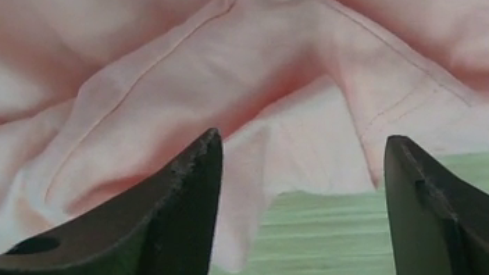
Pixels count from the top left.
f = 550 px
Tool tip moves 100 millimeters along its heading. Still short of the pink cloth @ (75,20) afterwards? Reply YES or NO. NO
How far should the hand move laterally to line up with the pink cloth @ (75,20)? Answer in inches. 3.7 left
